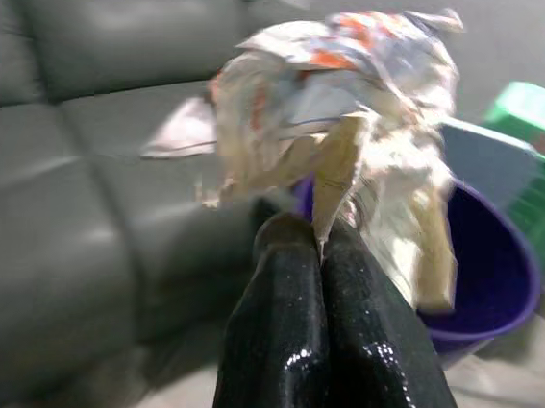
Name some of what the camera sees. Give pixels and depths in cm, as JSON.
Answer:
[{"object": "crumpled wrapper", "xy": [346, 126], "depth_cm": 10.6}]

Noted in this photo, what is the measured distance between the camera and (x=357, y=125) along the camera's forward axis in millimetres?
105

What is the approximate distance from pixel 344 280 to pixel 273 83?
0.073m

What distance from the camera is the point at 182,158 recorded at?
768mm

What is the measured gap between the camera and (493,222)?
49.7 cm

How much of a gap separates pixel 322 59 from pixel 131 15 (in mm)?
938

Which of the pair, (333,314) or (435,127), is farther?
(435,127)

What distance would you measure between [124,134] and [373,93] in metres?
0.757

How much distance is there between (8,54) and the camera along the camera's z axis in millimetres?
826

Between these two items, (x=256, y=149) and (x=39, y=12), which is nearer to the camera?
(x=256, y=149)

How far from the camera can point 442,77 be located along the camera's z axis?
14.1 cm

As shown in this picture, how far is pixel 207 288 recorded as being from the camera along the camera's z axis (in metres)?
0.759

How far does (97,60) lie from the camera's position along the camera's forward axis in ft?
2.888

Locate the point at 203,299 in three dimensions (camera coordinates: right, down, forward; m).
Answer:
(-0.136, 0.187, 0.773)

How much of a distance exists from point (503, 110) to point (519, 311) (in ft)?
1.838

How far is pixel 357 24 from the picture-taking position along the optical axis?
0.128 m

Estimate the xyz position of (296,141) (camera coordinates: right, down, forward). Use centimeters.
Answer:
(0.7, -1.8, 11.2)

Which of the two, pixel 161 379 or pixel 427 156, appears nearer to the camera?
pixel 427 156
